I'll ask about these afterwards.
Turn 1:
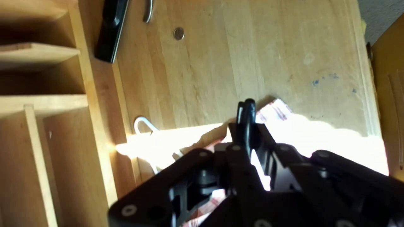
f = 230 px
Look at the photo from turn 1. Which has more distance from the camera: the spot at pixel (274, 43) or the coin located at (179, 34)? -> the coin located at (179, 34)
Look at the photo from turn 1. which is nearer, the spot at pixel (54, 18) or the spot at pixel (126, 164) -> the spot at pixel (54, 18)
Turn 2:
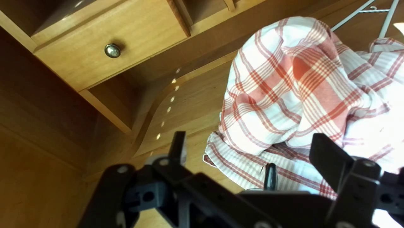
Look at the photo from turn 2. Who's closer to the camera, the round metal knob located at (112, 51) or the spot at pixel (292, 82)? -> the spot at pixel (292, 82)
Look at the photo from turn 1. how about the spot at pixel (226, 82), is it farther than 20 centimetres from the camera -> yes
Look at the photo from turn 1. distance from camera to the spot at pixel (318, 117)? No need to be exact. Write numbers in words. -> thirty-four centimetres
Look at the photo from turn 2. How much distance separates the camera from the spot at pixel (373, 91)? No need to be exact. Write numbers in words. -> twenty-five centimetres
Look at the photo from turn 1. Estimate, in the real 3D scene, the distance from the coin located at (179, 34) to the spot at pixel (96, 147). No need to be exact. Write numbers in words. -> twenty-five centimetres
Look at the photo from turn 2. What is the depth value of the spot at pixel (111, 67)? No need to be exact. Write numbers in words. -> thirty-six centimetres
